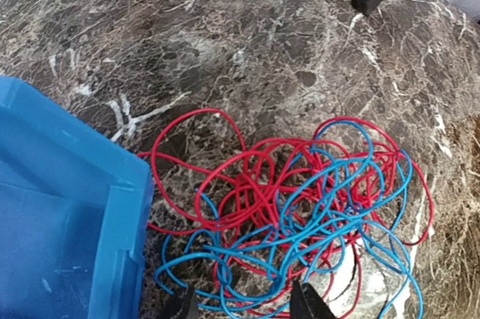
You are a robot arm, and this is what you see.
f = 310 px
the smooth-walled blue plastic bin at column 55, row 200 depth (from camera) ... 16.1 cm
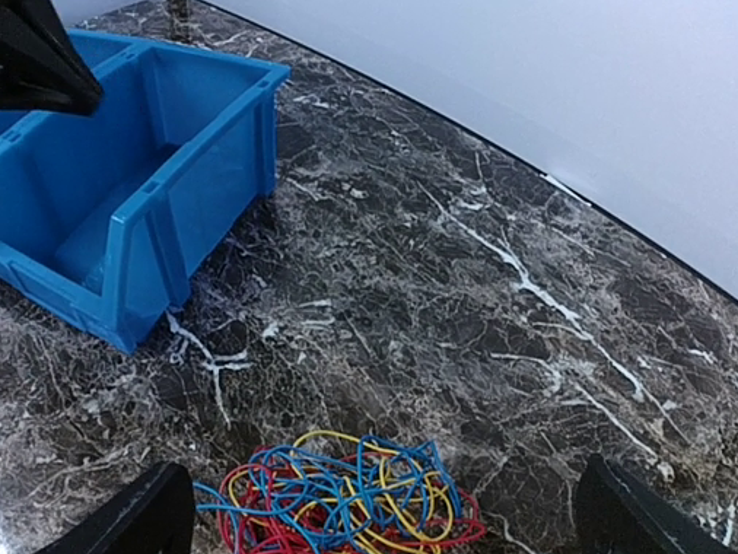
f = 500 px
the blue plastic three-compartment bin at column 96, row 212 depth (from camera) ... 39.4 cm
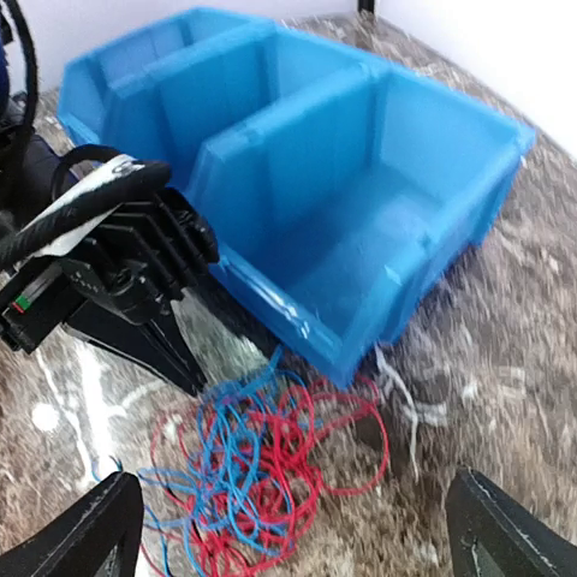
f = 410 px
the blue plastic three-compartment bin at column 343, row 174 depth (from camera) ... 37.8 cm
